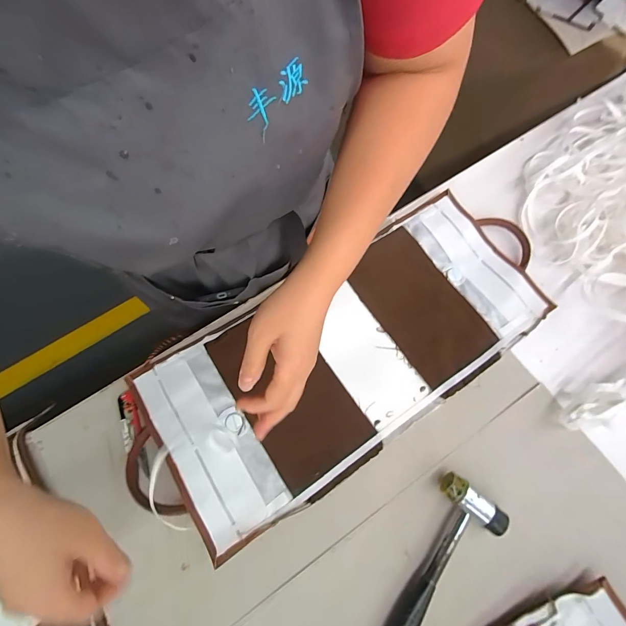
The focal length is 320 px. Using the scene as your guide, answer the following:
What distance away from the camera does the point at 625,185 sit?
50.4 cm

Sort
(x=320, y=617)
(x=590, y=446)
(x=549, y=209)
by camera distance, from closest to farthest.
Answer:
(x=320, y=617) → (x=590, y=446) → (x=549, y=209)

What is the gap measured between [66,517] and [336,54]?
0.345 m

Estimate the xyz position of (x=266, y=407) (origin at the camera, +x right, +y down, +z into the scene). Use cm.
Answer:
(-3.9, 7.9, 27.2)

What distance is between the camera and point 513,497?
0.371m

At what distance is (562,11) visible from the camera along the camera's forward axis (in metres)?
0.793

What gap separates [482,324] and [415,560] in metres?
0.294

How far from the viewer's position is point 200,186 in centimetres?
19.1

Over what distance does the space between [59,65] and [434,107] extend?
0.239 metres

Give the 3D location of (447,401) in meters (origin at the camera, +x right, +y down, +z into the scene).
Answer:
(0.169, 0.111, 0.407)

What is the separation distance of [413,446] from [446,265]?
0.257m

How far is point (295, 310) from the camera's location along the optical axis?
256 mm

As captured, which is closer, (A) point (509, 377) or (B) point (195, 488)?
(B) point (195, 488)

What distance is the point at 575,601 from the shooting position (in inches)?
12.66

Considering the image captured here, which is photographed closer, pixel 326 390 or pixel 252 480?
pixel 252 480

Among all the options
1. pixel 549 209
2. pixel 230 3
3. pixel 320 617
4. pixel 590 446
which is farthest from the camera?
pixel 549 209

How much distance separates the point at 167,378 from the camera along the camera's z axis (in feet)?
1.303

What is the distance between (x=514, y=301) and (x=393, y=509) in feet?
1.044

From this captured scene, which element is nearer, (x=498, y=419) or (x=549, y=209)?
(x=498, y=419)

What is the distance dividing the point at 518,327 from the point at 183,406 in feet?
1.465

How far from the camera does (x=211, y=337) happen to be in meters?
0.422

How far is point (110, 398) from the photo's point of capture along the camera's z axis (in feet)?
1.324

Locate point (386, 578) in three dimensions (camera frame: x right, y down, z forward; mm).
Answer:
(78, 282, 344)
